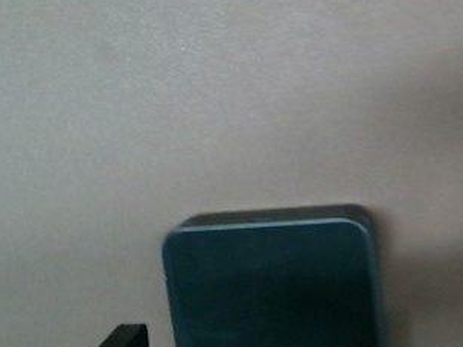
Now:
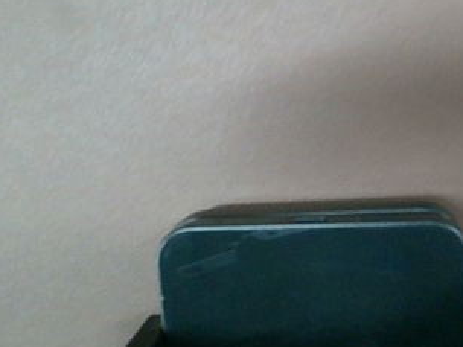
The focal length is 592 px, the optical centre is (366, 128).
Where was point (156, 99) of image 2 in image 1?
[170, 113]
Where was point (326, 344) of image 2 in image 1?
[287, 293]
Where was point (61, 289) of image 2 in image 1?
[103, 251]
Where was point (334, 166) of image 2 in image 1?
[299, 164]
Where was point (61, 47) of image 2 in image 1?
[103, 74]
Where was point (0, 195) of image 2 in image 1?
[60, 181]
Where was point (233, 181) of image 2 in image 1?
[226, 174]
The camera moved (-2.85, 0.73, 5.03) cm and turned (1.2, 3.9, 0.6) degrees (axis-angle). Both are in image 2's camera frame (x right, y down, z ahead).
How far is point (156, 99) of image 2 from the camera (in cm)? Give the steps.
In image 1: (170, 113)
Lens distortion: small
Corrected for the turn = (170, 113) rotated by (-1.2, -3.9, -0.6) degrees = (124, 128)
Shift in x = 124 - 156 = -32 px
Pixels from centre = 124 - 366 = -242 px
Depth = (focal length * move right - pixels from centre * move ahead) / shift = (592 * (-2.85) - (-242) * 5.03) / (-32) = (-1687.2 - (-1217.26)) / (-32) = -469.94 / (-32) = 14.7 cm
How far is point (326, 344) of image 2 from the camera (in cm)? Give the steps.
In image 1: (287, 293)
Lens distortion: small
Corrected for the turn = (287, 293) rotated by (-1.2, -3.9, -0.6) degrees = (247, 309)
Shift in x = 247 - 326 = -79 px
Pixels from centre = 247 - 366 = -119 px
Depth = (focal length * move right - pixels from centre * move ahead) / shift = (592 * (-2.85) - (-119) * 5.03) / (-79) = (-1687.2 - (-598.57)) / (-79) = -1088.63 / (-79) = 13.8 cm
